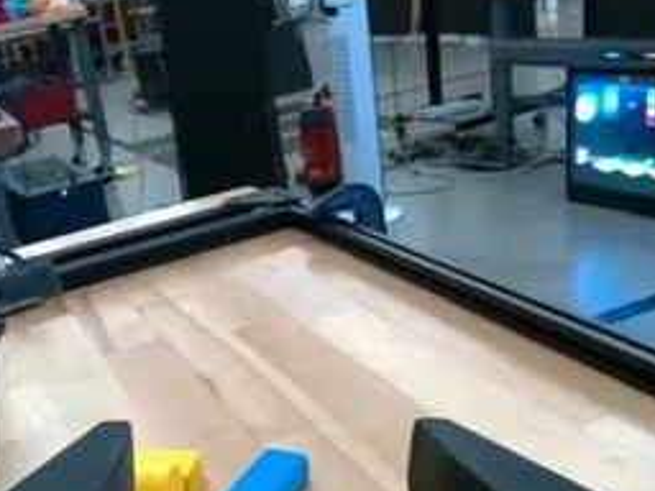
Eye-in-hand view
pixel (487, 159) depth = 4.41 metres
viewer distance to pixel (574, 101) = 3.66 metres
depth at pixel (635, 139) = 3.56 metres
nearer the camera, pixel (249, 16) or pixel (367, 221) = pixel (367, 221)
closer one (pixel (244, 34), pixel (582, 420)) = pixel (582, 420)
